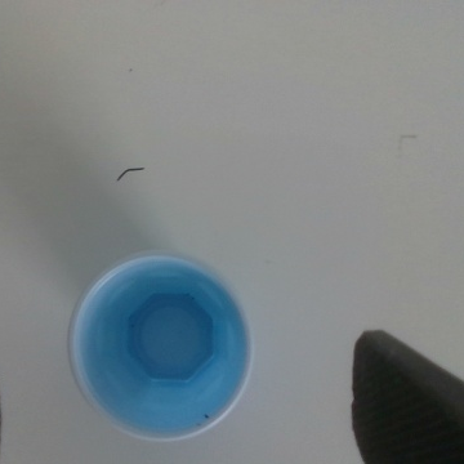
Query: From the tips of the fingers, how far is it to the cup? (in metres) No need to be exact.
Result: 0.19 m
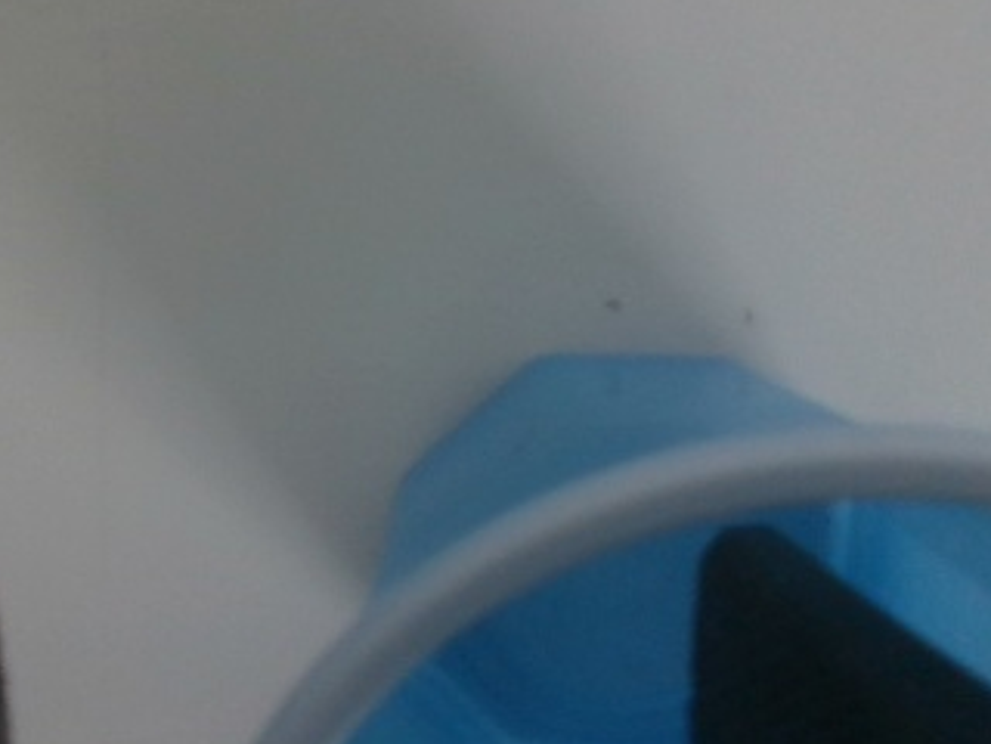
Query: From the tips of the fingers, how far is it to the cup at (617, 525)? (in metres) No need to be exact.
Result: 0.04 m
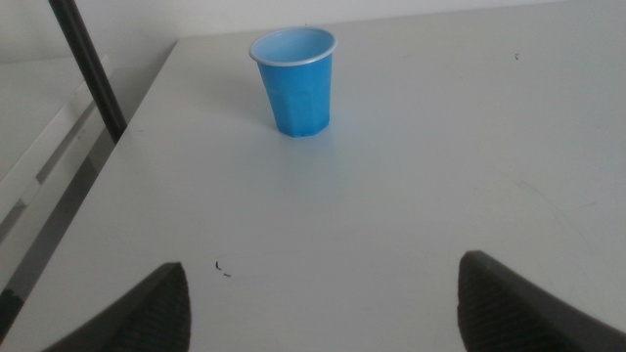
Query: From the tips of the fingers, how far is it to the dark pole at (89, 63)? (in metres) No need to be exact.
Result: 0.39 m
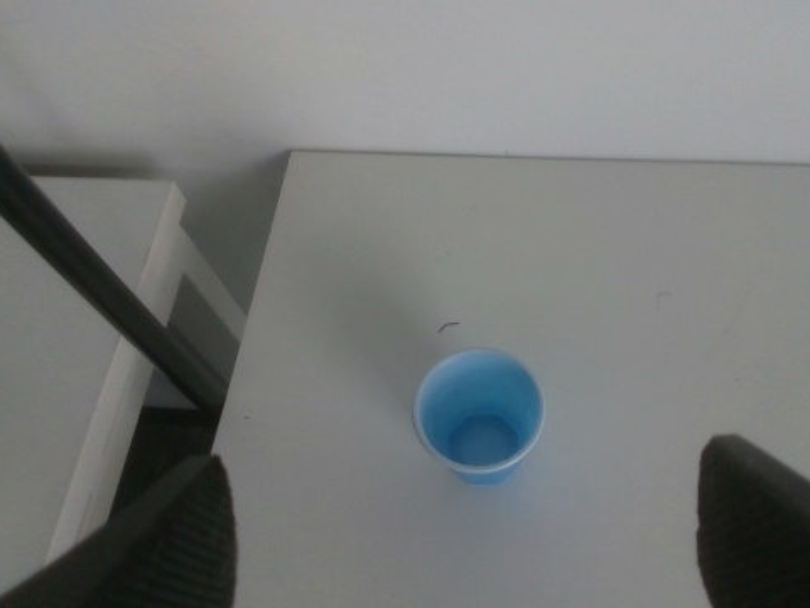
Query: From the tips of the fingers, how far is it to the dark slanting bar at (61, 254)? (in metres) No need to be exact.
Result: 0.31 m
